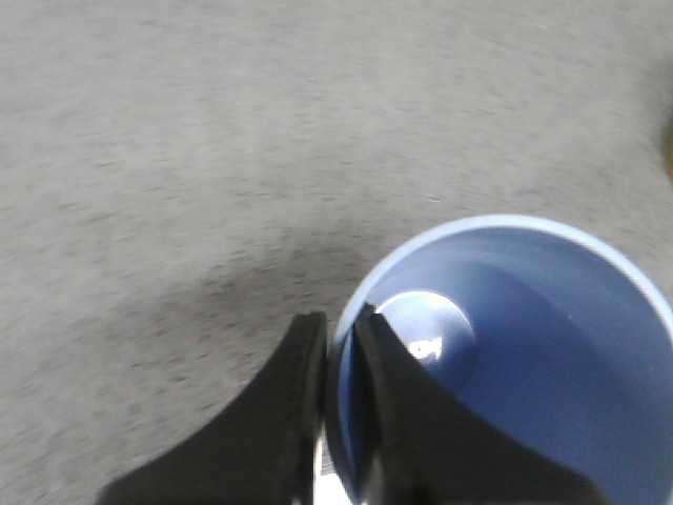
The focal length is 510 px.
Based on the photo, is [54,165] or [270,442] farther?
[54,165]

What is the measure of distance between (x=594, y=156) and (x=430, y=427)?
1.003 ft

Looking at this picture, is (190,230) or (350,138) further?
(350,138)

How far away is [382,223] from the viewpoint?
0.979 feet

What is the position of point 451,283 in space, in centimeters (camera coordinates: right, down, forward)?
(4.1, 1.9, 18.4)

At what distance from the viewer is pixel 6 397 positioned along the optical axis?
0.250 m

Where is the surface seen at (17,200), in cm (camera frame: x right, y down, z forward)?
(-17.0, -1.5, 27.6)

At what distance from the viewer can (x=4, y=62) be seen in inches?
11.68

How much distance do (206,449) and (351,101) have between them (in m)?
0.274

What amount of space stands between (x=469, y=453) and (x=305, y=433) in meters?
0.025

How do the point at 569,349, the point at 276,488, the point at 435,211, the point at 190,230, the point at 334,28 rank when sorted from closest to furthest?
the point at 276,488, the point at 569,349, the point at 190,230, the point at 435,211, the point at 334,28

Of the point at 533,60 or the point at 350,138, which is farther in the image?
the point at 533,60

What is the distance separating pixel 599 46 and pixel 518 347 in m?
0.273

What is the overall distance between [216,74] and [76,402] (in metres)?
0.195

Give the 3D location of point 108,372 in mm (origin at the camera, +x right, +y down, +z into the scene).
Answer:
(-114, 72, 259)

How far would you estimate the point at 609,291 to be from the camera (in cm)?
13.4

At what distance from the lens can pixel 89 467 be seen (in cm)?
24.7

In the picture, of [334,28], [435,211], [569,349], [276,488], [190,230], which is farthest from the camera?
[334,28]

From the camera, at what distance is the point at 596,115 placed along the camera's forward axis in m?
0.337

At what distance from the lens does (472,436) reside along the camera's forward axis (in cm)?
7.1

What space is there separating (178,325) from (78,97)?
0.144 metres

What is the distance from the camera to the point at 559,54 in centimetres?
34.7

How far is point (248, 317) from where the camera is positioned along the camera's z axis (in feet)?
0.901
